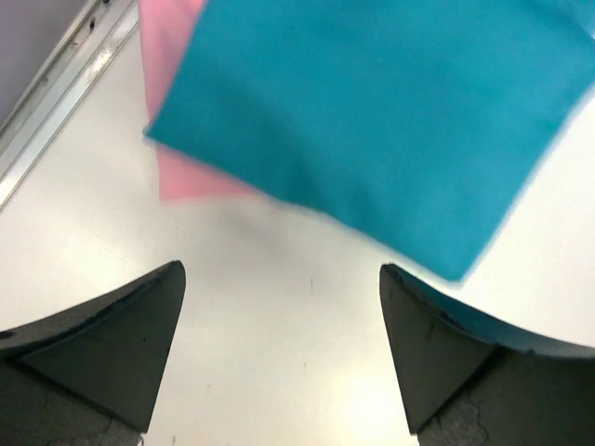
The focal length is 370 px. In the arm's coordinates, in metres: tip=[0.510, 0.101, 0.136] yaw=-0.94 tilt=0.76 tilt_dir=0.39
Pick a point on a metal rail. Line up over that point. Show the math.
Metal rail: at (56, 93)
Spot straight below the gripper: (253, 227)
Offset right in the picture ≈ -0.123 m
Offset up in the picture ≈ 0.087 m
Picture right, in the arm's axes = (cos(yaw), sin(yaw)) = (cos(-0.94), sin(-0.94)) = (0.590, -0.808)
Picture up, in the arm's axes = (-sin(yaw), cos(yaw)) = (0.808, 0.590)
Move = offset right · picture right + offset up · picture up = -0.123 · (0.590, -0.808) + 0.087 · (0.808, 0.590) = (-0.002, 0.151) m
Target = tip + move = (0.510, 0.101) + (-0.002, 0.151) = (0.508, 0.252) m
Length of the move = √((-0.002)² + 0.151²) = 0.151 m
Lined up already (within 0.02 m)? 0.151 ≥ 0.02, so no
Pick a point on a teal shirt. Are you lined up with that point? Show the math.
Teal shirt: at (372, 121)
Spot straight below the gripper: (253, 227)
Offset right in the picture ≈ 0.074 m
Offset up in the picture ≈ 0.072 m
Picture right, in the arm's axes = (cos(yaw), sin(yaw)) = (cos(-0.94), sin(-0.94)) = (0.590, -0.808)
Picture up, in the arm's axes = (-sin(yaw), cos(yaw)) = (0.808, 0.590)
Move = offset right · picture right + offset up · picture up = 0.074 · (0.590, -0.808) + 0.072 · (0.808, 0.590) = (0.102, -0.017) m
Target = tip + move = (0.510, 0.101) + (0.102, -0.017) = (0.612, 0.084) m
Length of the move = √(0.102² + (-0.017)²) = 0.103 m
Lined up (within 0.02 m)? 0.103 ≥ 0.02, so no
